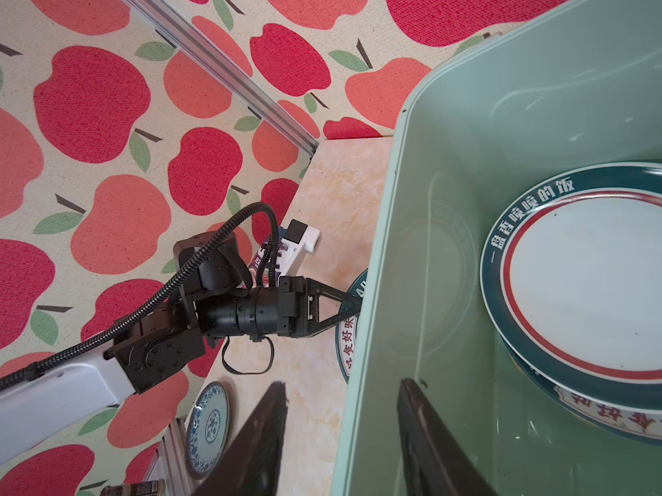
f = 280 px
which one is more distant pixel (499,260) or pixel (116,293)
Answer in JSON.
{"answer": "pixel (116,293)"}
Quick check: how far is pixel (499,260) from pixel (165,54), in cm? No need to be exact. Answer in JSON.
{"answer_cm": 67}
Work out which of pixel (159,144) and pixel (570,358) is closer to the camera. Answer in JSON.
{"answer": "pixel (570,358)"}
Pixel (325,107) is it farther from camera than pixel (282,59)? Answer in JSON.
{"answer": true}
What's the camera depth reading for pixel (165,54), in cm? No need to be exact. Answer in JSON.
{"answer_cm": 54}
